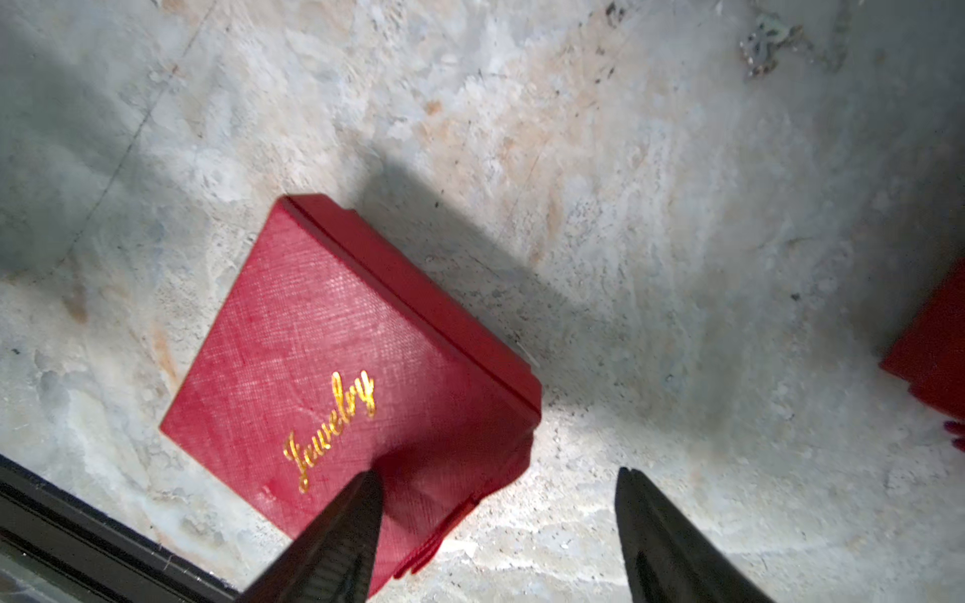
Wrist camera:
<question>What's the planar correction from the current tool axis to the red box located at (336,327), in millimeters?</question>
<answer>left 41, then up 42</answer>
<question>Project the fingertip-to-red box located at (336,327) vector onto the approach axis: how long is it, in millimeters? Number only.</question>
<answer>13</answer>
